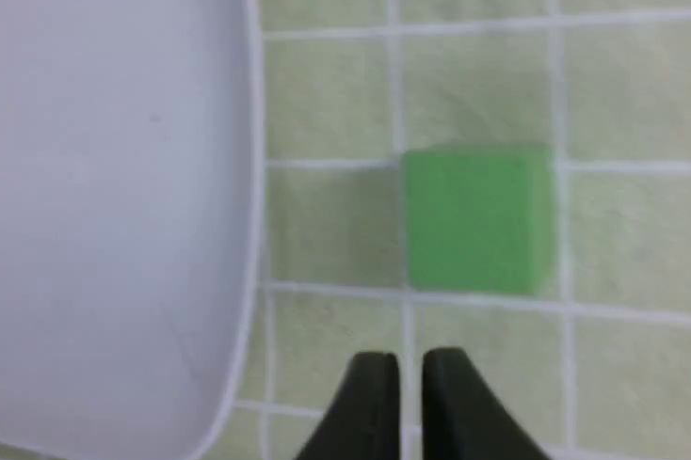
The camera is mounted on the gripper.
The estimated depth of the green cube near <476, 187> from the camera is 0.219 metres.
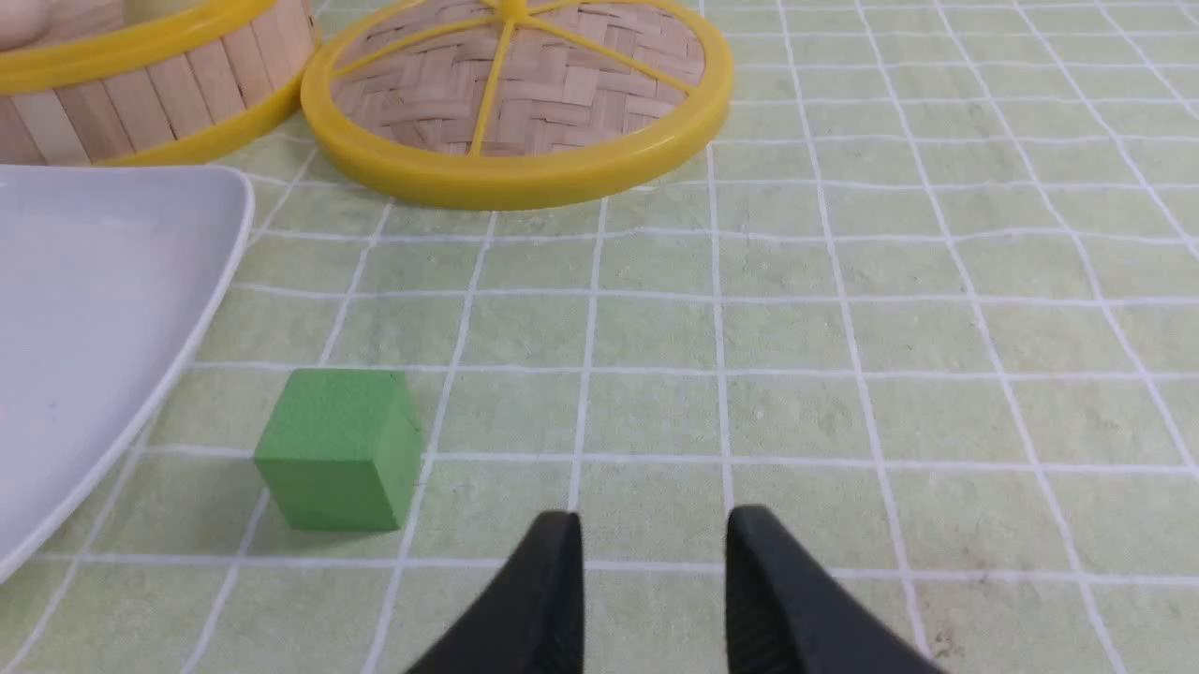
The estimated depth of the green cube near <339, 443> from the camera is 0.237 metres.
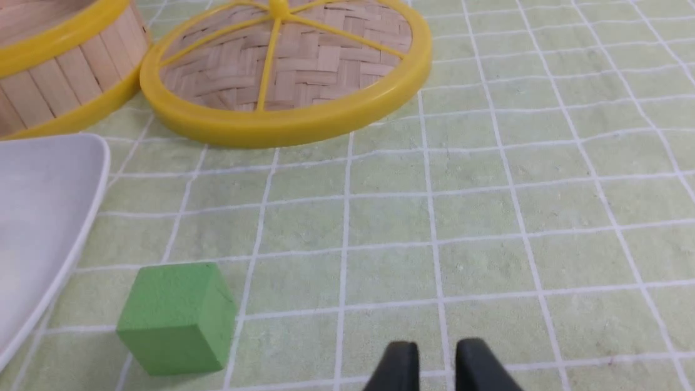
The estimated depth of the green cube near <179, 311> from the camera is 0.235 metres.
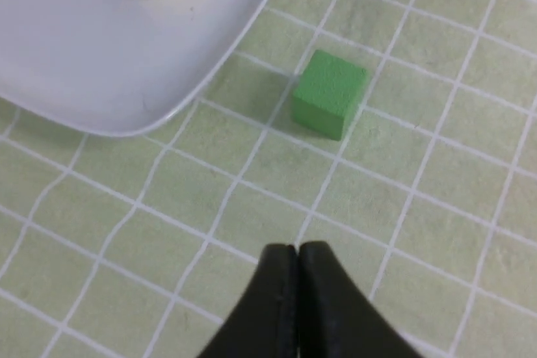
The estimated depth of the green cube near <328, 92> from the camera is 0.340 metres.
